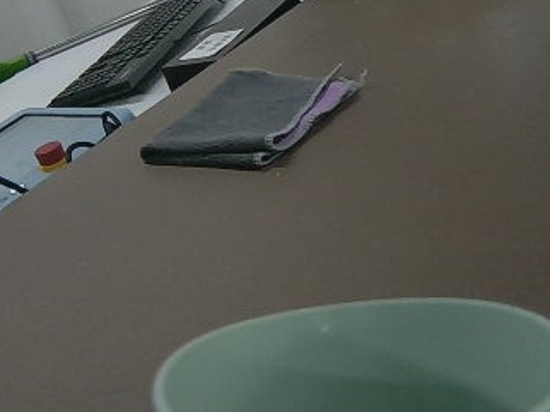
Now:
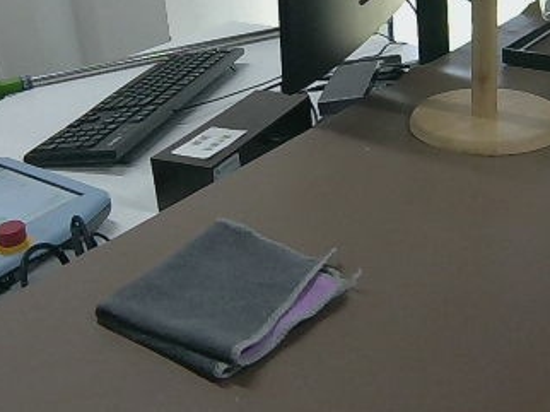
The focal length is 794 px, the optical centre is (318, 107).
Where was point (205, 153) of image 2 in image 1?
[210, 52]
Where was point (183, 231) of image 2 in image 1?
[203, 87]
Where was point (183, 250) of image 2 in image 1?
[206, 96]
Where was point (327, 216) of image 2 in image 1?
[329, 51]
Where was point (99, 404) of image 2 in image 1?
[161, 208]
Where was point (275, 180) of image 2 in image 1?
[277, 41]
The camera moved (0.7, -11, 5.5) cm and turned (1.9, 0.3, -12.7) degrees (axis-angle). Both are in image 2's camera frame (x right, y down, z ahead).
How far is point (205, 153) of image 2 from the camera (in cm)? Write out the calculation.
Match in image 1: (210, 52)
Lens distortion: small
Corrected for the turn = (210, 52) rotated by (-1.9, -0.3, 12.7) degrees = (218, 55)
Disparity in y = 55 - 153 = -98 px
Pixels from centre = 55 - 107 = -52 px
Depth = (focal length * move down - pixels from centre * move ahead) / disparity = (794 * (-11) - (-52) * 5.5) / (-98) = (-8734 - (-286)) / (-98) = -8448 / (-98) = 86.2 cm
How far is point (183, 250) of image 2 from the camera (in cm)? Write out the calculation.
Match in image 1: (206, 96)
Lens distortion: small
Corrected for the turn = (206, 96) rotated by (-1.9, -0.3, 12.7) degrees = (204, 97)
Disparity in y = 97 - 250 = -153 px
Pixels from centre = 97 - 107 = -10 px
Depth = (focal length * move down - pixels from centre * move ahead) / disparity = (794 * (-11) - (-10) * 5.5) / (-153) = (-8734 - (-55)) / (-153) = -8679 / (-153) = 56.7 cm
